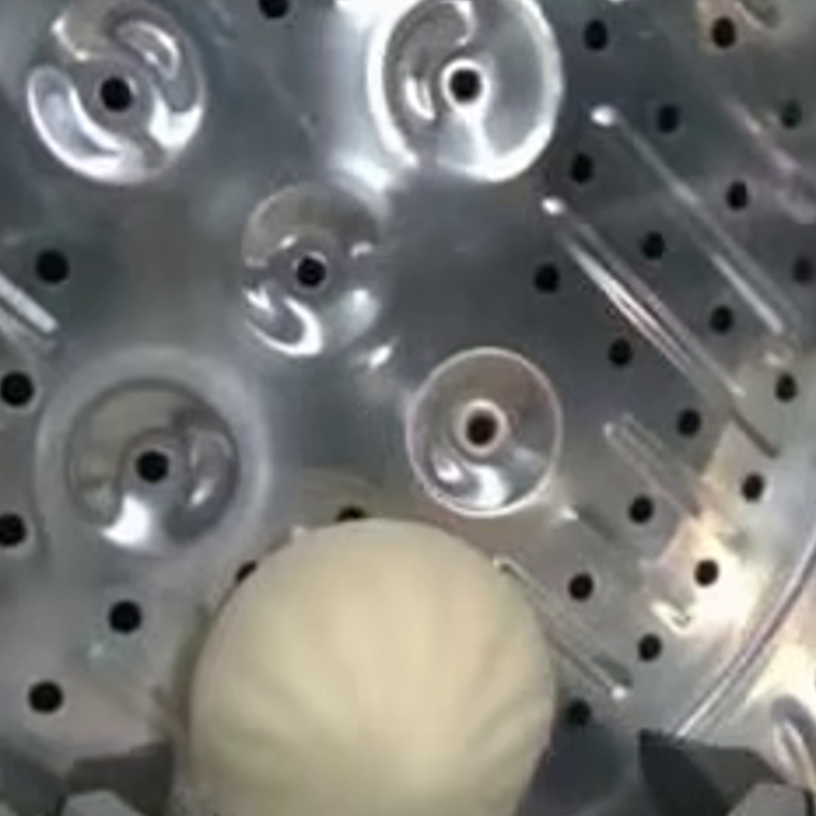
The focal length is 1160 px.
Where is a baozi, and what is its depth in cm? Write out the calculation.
Pixel: (372, 691)
Edge pixels: (187, 693), (555, 693)
Size in the image = 555 - 187 = 368 px
Physical size: about 7.9 cm
Distance = focal length * physical size / size in the image = 1160 * 7.9 / 368 = 24.9 cm
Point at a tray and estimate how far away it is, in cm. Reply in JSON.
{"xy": [288, 253], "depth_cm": 23.5}
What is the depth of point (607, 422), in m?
0.26
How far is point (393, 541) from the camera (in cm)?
24.8
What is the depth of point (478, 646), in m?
0.24
